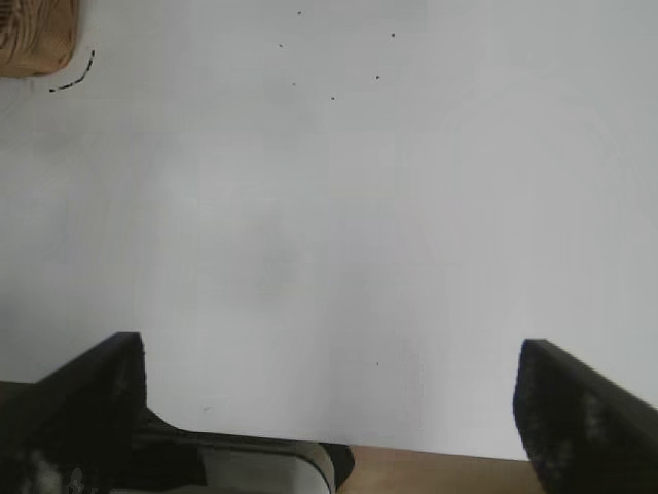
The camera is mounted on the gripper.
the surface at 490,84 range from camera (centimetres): 40.5
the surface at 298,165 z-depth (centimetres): 40.5
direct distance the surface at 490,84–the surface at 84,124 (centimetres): 31.8
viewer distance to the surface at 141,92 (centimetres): 42.0
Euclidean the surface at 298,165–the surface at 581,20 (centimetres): 24.3
